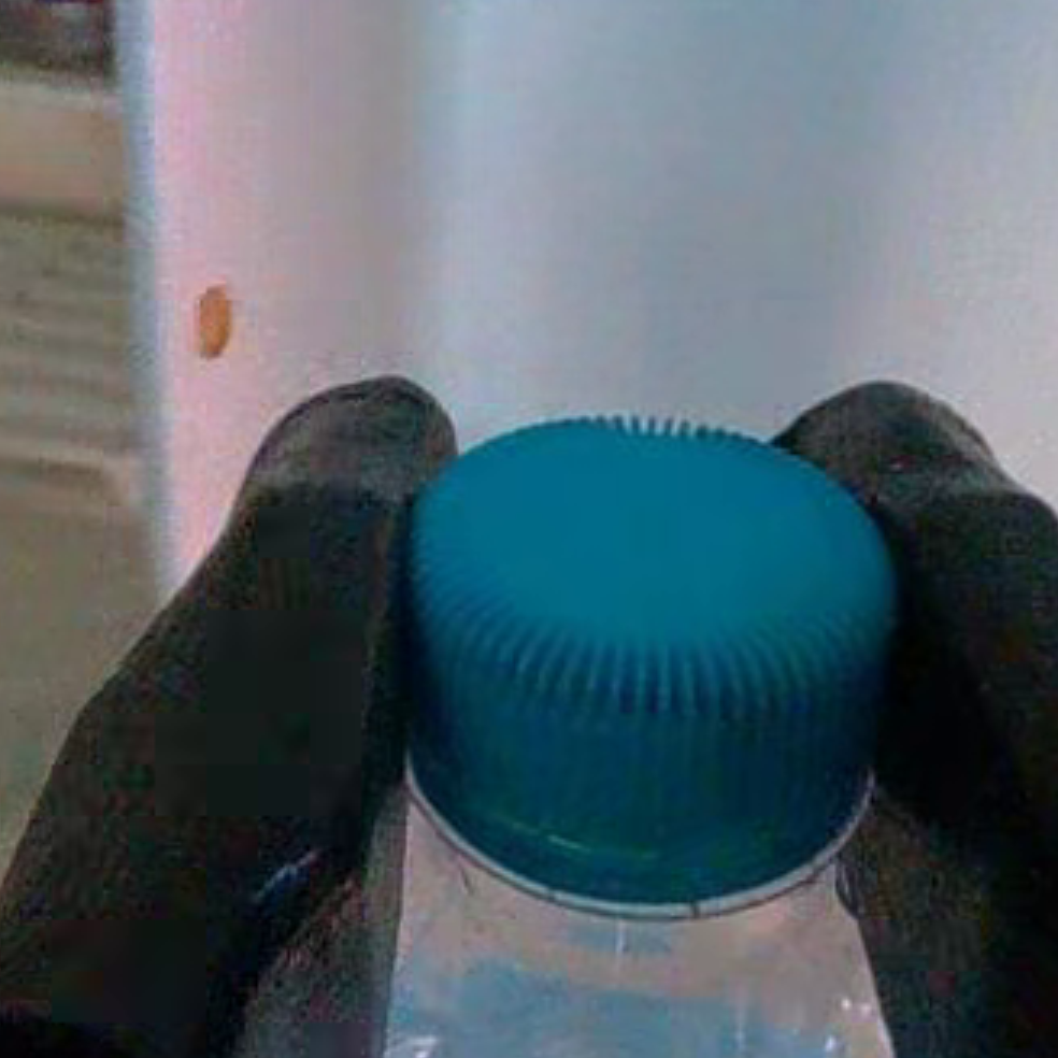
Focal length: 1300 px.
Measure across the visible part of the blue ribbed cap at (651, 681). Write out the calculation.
True size ≈ 2.8 cm
Edges: (651, 424), (651, 904)
Size in pixels = 904 - 424 = 480 px
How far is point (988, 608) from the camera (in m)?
0.07
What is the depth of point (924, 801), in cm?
6.8
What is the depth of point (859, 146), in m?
0.23
